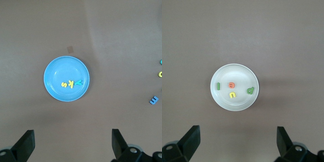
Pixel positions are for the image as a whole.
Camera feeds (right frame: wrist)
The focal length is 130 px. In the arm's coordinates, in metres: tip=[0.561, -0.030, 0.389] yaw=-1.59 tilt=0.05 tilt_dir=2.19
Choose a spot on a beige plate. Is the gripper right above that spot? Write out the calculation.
Beige plate: at (234, 72)
Where the gripper would land: (248, 82)
Gap right in the picture ≈ -0.057 m
Gap up in the picture ≈ 0.041 m
Picture right, in the arm's axes = (cos(yaw), sin(yaw)) = (cos(-1.59), sin(-1.59)) = (-0.019, -1.000)
Picture up, in the arm's axes = (-sin(yaw), cos(yaw)) = (1.000, -0.019)
Move = gap right × picture right + gap up × picture up = -0.057 × (-0.019, -1.000) + 0.041 × (1.000, -0.019) = (0.042, 0.056) m
New position = tip + move = (0.561, -0.030) + (0.042, 0.056) = (0.603, 0.026) m
Length of the move = √(0.042² + 0.056²) = 0.070 m
Lined up (within 0.02 m)? 0.070 ≥ 0.02, so no
